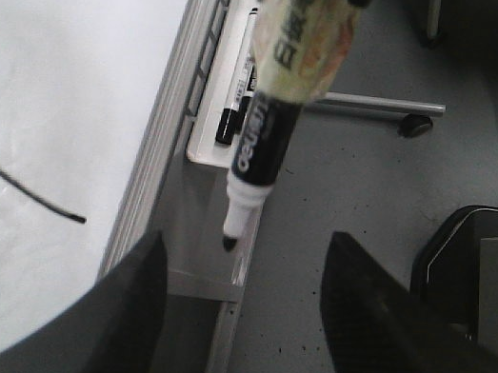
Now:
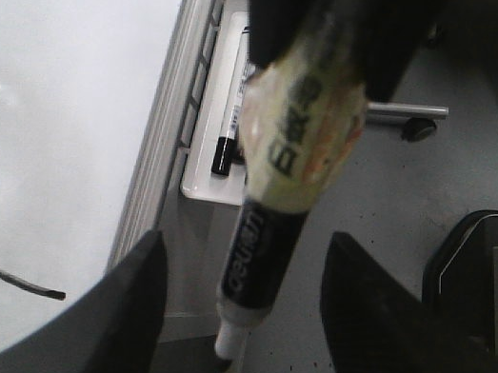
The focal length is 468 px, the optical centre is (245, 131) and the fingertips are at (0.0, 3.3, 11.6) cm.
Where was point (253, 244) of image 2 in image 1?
[259, 128]
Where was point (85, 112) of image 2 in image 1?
[107, 63]
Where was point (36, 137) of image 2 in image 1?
[65, 80]
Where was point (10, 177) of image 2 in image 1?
[43, 111]
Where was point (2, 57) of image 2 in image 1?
[37, 10]
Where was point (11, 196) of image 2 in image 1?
[43, 128]
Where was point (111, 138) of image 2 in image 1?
[130, 88]
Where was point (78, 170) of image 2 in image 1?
[100, 112]
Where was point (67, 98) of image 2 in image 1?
[92, 50]
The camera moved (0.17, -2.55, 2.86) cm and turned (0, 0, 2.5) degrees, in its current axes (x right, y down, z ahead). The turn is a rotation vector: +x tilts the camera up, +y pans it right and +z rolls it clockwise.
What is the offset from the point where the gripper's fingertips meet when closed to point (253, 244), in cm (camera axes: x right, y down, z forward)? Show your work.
Match in image 1: (259, 128)
Lens distortion: small
With the camera's turn undone = (259, 128) rotated by (0, 0, -2.5) degrees = (259, 127)
Parallax in y = 127 - 244 = -117 px
Pixels from centre = 127 - 131 = -4 px
Depth = (focal length * move down - pixels from centre * move ahead) / parallax = (468 * (-2.55) - (-4) * 2.86) / (-117) = (-1193.4 - (-11.44)) / (-117) = -1181.96 / (-117) = 10.1 cm
Right of the camera = (x - centre x) * depth / focal length = (253 - 245) * 10.1 / 468 = 0.2 cm
Down from the camera = (y - centre y) * depth / focal length = (244 - 131) * 10.1 / 468 = 2.4 cm
Offset = (right, down, depth) - fingertips = (0.2, 2.4, 10.1) - (0.0, 3.3, 11.6) = (0.2, -0.9, -1.5) cm
If I closed now, would that point be between the fingertips? maybe
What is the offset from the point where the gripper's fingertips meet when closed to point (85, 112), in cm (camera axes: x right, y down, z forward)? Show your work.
Match in image 1: (107, 63)
Lens distortion: small
With the camera's turn undone = (107, 63) rotated by (0, 0, -2.5) degrees = (104, 69)
Parallax in y = 69 - 112 = -43 px
Pixels from centre = 69 - 131 = -62 px
Depth = (focal length * move down - pixels from centre * move ahead) / parallax = (468 * (-2.55) - (-62) * 2.86) / (-43) = (-1193.4 - (-177.32)) / (-43) = -1016.08 / (-43) = 23.6 cm
Right of the camera = (x - centre x) * depth / focal length = (85 - 245) * 23.6 / 468 = -8.1 cm
Down from the camera = (y - centre y) * depth / focal length = (112 - 131) * 23.6 / 468 = -1.0 cm
Offset = (right, down, depth) - fingertips = (-8.1, -1.0, 23.6) - (0.0, 3.3, 11.6) = (-8.1, -4.3, 12.0) cm
If I closed now, would that point be between the fingertips? no
